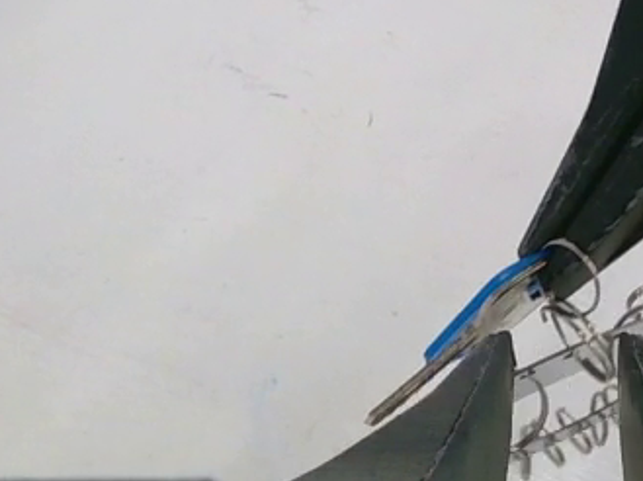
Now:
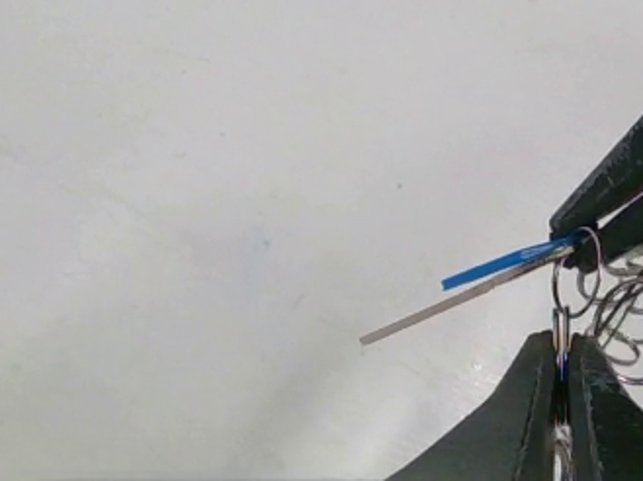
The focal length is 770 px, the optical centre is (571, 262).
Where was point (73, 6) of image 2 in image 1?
[78, 185]
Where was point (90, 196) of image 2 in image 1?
[102, 355]
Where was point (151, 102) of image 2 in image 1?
[155, 262]
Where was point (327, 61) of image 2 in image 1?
[316, 208]
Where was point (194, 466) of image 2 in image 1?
out of view
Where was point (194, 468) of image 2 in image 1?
out of view
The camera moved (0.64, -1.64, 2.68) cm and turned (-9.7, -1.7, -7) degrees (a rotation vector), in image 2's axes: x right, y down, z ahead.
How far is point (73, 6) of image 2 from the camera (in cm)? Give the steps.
Match in image 1: (78, 185)
Lens distortion: too large to triangulate
Estimated depth ≈ 43.3 cm
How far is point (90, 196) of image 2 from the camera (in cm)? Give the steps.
Match in image 1: (102, 355)
Lens distortion: small
With the camera's turn undone = (102, 355) rotated by (9.7, 1.7, 7) degrees = (133, 169)
Shift in x = 133 - 90 = 43 px
Pixels from centre = 133 - 571 = -438 px
Depth = (focal length * move right - pixels from centre * move ahead) / shift = (770 * 0.64 - (-438) * 2.68) / 43 = (492.8 - (-1173.84)) / 43 = 1666.64 / 43 = 38.8 cm
